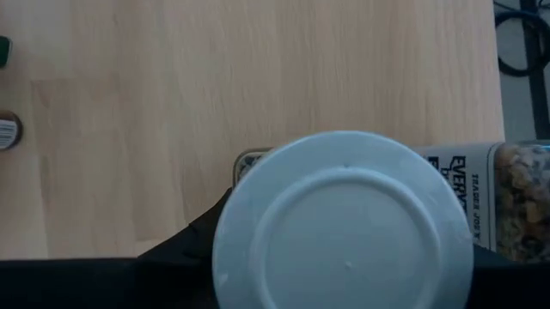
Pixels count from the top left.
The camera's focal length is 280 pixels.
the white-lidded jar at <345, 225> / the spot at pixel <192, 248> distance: 34 mm
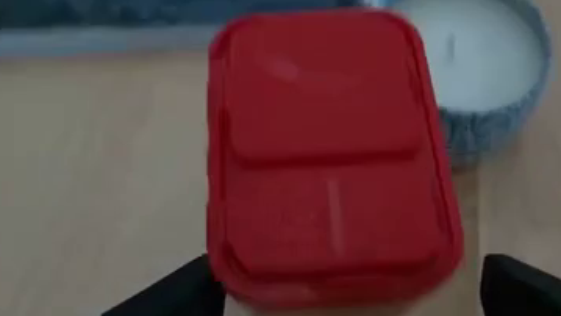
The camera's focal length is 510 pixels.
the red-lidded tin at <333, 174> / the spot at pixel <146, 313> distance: 43 mm
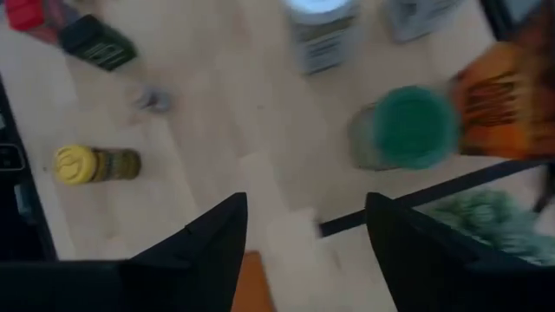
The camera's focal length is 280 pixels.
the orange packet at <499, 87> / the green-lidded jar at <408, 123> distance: 77 mm
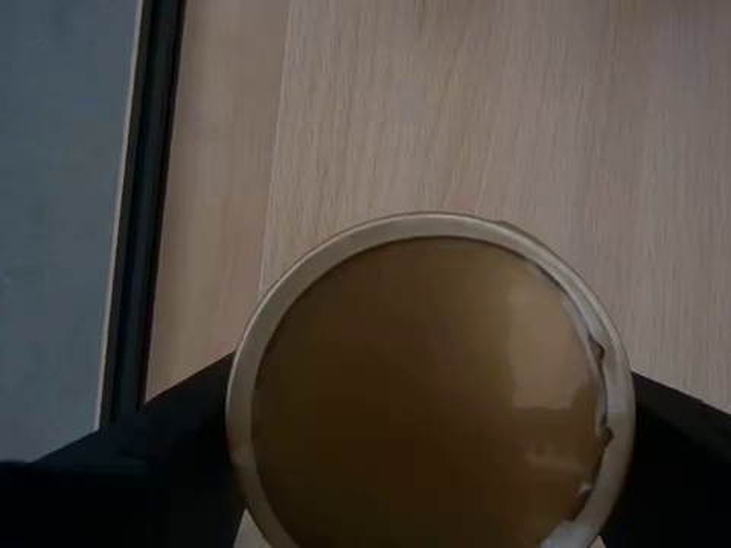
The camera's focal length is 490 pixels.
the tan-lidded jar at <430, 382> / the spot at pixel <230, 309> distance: 260 mm
